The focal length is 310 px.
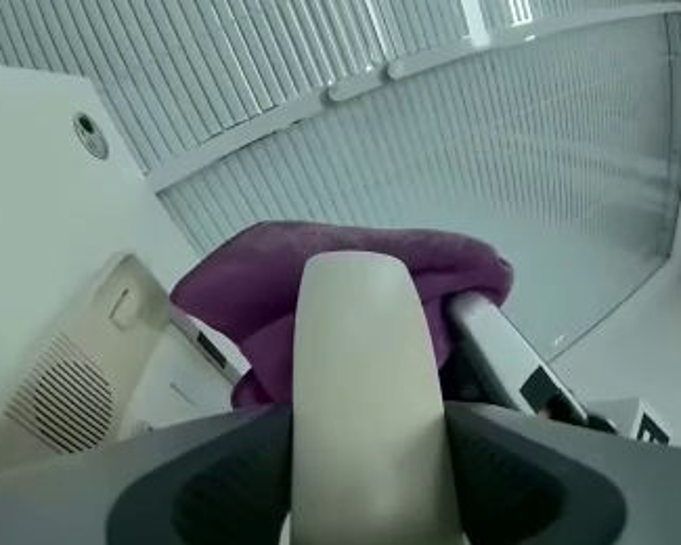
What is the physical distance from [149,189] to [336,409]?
0.495 m

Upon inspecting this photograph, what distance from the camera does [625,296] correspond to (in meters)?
1.058

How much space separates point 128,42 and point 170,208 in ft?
0.897

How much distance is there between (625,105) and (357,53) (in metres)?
0.832

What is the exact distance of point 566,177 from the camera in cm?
68.7

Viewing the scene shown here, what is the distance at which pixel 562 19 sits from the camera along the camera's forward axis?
476 mm

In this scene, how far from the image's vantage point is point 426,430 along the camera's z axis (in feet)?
0.286

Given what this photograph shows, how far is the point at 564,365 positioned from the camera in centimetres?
106.2

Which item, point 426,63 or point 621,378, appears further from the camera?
point 621,378

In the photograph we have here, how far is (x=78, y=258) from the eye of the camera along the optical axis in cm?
24.0

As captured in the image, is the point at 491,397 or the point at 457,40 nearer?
the point at 491,397

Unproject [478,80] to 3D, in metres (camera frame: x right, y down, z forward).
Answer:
(0.269, -0.380, 0.525)

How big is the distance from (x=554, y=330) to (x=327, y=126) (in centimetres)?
100.6

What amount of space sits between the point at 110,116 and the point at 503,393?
572mm

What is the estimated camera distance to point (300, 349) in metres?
0.101

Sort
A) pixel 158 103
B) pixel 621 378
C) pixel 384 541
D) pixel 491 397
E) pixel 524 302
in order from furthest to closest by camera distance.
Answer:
pixel 621 378 → pixel 524 302 → pixel 158 103 → pixel 491 397 → pixel 384 541

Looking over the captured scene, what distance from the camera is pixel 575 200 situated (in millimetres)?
729

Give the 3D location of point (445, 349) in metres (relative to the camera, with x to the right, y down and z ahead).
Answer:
(0.056, 0.042, 0.163)

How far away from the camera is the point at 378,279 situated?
0.107 m

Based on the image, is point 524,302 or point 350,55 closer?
point 350,55

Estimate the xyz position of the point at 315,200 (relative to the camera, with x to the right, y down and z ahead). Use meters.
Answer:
(-0.047, -0.131, 0.567)

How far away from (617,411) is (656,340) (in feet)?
4.879

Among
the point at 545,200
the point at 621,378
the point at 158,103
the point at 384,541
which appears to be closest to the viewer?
the point at 384,541
